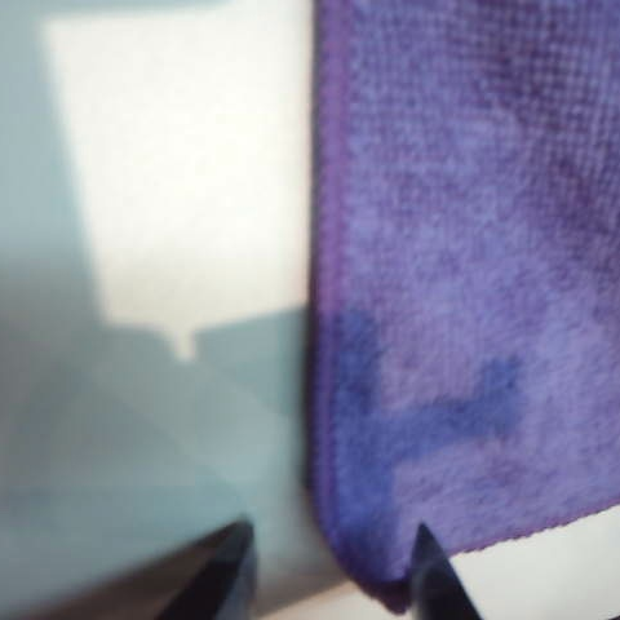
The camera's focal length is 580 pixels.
Prompt: I need to point straight at the cloth located at <549, 258>. How much left/right, how much up/down?
Response: Right: 3.6 cm, up: 3.8 cm

Prompt: Is the cloth located at <549, 258> still farther away than 7 cm along the line the tool tip is pointing? (yes/no)
Response: No

